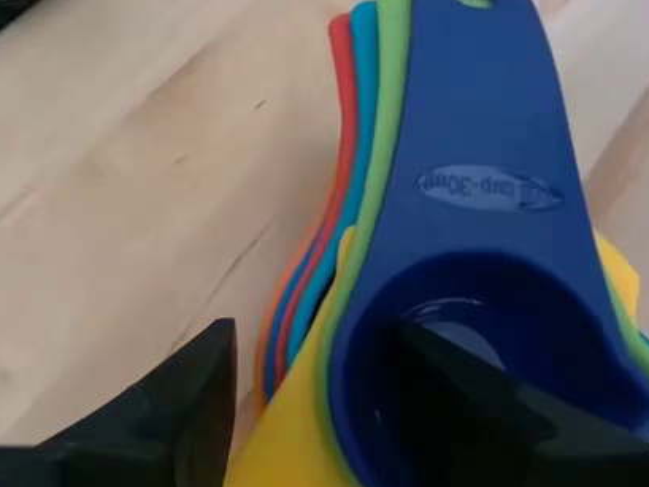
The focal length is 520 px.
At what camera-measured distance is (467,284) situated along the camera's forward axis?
9.9cm

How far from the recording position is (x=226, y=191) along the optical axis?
0.160 meters

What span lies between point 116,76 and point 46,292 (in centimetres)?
7.3

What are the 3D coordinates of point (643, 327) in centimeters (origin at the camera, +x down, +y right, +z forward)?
(2.8, 10.4, 17.9)

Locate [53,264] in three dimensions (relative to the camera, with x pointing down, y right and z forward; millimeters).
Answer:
(6, -80, 144)

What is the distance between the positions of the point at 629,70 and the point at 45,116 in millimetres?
209

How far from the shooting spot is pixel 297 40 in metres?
0.179

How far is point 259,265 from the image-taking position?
157 mm

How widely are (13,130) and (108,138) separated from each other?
0.096 ft

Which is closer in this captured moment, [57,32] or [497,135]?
[497,135]

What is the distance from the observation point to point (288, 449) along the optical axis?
84 millimetres

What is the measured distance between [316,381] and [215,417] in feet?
0.057

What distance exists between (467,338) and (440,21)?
0.069 m

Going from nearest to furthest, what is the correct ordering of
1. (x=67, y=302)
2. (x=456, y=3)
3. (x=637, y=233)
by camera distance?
(x=456, y=3) < (x=67, y=302) < (x=637, y=233)

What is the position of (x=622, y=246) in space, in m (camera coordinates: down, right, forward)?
(0.001, 0.100, 0.185)

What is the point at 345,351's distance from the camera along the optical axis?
3.29 inches

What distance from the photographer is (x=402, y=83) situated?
4.28 inches

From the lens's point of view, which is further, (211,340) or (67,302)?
(67,302)

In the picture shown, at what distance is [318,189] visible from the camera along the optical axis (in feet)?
0.547

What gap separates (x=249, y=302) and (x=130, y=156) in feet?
0.194

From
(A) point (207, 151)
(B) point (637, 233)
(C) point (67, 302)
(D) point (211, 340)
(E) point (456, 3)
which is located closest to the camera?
(D) point (211, 340)

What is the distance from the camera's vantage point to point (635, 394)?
9.2 centimetres
